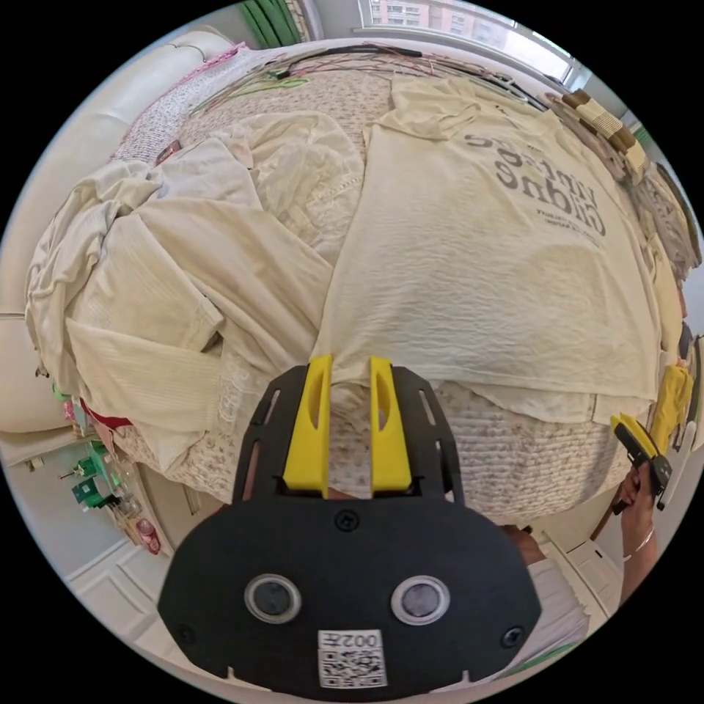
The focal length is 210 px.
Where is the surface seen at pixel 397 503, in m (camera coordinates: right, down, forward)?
(0.012, 0.041, 0.050)

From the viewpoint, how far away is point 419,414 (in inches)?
3.31

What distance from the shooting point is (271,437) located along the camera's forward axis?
0.240 feet

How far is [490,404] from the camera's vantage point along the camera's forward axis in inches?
7.83

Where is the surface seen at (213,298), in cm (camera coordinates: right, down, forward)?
(-11.5, -4.9, 14.0)

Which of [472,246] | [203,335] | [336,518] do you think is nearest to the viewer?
[336,518]

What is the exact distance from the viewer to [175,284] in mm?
123

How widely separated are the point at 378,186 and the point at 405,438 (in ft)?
0.864

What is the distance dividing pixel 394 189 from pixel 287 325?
20.5 cm

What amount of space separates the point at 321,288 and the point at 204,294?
3.94 inches

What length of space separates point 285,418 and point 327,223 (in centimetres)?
19.2

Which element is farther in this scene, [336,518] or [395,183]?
[395,183]

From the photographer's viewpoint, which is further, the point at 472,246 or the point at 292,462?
the point at 472,246

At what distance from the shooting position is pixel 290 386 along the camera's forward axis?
0.096m

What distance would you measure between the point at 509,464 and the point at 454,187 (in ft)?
1.136

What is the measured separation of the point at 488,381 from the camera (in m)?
0.193

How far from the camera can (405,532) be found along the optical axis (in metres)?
0.042

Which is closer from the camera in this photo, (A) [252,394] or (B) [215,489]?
(A) [252,394]

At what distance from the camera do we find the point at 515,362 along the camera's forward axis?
7.44 inches

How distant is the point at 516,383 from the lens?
192 millimetres

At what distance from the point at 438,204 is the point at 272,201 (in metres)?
0.191

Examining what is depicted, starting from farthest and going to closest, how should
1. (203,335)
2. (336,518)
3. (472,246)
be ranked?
(472,246) > (203,335) > (336,518)

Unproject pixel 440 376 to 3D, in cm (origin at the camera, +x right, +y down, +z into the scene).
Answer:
(8.3, 1.7, 19.2)
